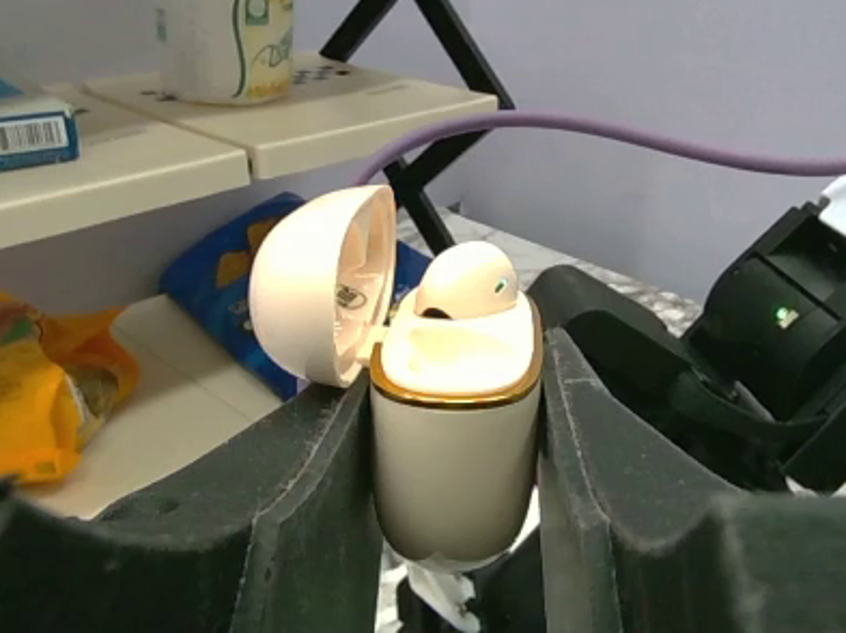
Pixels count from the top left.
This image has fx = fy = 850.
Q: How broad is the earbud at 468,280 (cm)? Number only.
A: 1.5
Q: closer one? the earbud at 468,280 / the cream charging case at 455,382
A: cream charging case
